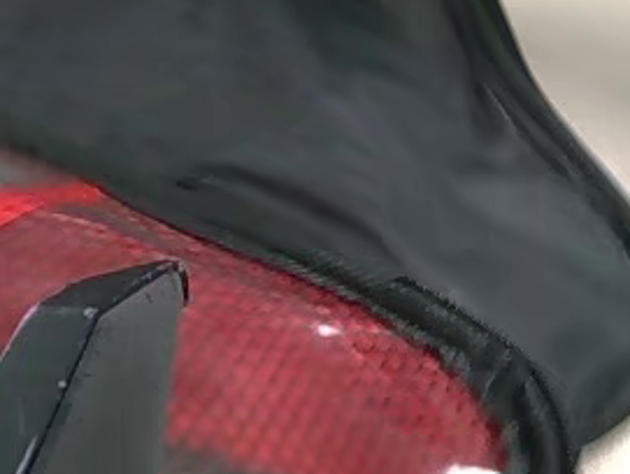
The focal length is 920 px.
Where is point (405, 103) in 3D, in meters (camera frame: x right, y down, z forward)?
(0.030, -0.044, 0.299)

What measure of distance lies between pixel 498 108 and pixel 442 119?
2.1 centimetres

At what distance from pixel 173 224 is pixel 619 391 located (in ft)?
0.403

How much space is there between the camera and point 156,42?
28.8 cm

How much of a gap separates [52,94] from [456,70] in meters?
0.131

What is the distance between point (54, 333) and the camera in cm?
7.7

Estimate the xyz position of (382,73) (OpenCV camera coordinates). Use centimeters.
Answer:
(2.3, -5.5, 30.3)

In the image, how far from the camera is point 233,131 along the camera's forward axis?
0.915 feet

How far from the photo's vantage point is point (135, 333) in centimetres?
8.7

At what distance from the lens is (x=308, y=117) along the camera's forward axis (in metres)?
0.287

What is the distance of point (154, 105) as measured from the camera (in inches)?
10.96

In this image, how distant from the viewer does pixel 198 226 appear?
23.8cm

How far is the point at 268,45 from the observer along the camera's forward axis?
297mm

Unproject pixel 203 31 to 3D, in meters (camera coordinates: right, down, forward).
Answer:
(-0.035, -0.066, 0.294)

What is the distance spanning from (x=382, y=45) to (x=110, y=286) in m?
0.233

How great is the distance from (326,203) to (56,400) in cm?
19.9

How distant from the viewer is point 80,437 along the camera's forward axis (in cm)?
7.0
